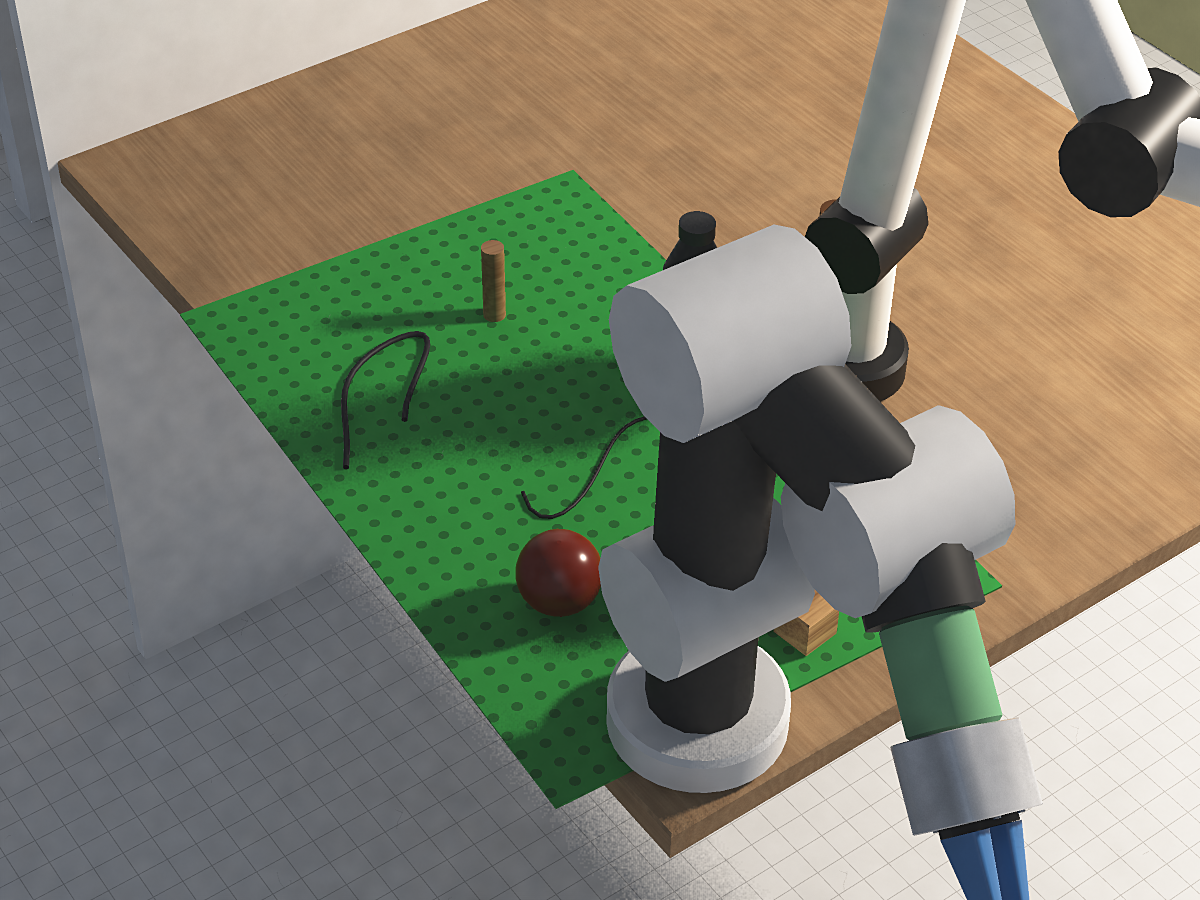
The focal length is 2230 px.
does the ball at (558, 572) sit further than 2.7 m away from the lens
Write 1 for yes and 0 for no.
0
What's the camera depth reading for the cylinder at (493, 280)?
1.93 m
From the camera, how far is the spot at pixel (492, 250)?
1.91 m
